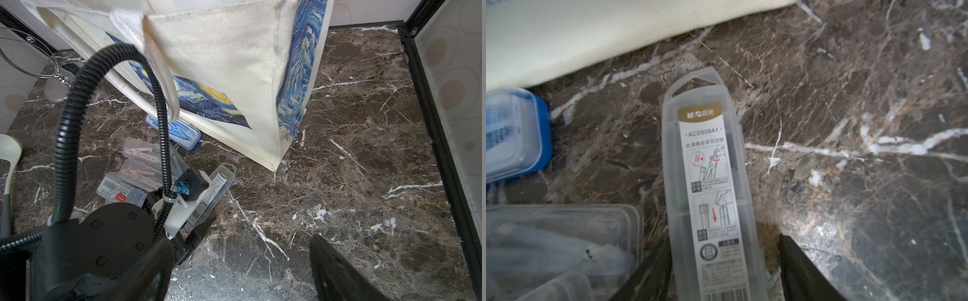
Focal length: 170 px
- Is the handle at column 167, row 86 to your left, gripper-wise?
A: Yes
B: No
- A: Yes
- Tell me how much farther the gripper must advance to line up with the handle at column 167, row 86.
A: 0.167 m
B: 0.096 m
- B: 0.096 m
- How far above or below the gripper's pointing line is the handle at column 167, row 86 in the wrist camera image?
A: 0.068 m down
B: 0.068 m up
- B: 0.068 m up
